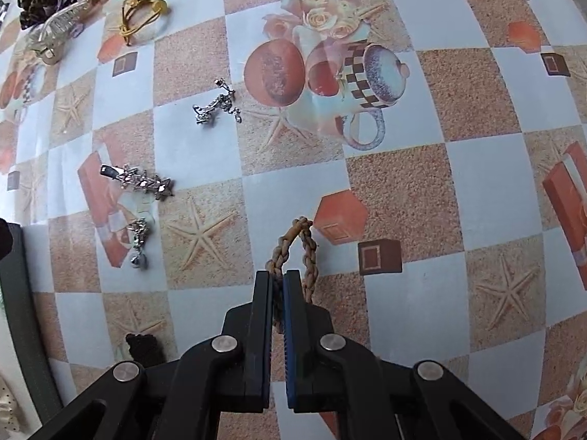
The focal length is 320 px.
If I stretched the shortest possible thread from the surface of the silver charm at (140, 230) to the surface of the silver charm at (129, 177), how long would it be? 0.017 m
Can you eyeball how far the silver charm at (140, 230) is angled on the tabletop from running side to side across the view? 87°
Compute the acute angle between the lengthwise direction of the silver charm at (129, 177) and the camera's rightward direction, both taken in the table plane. 18°
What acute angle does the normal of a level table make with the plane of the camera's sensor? 81°
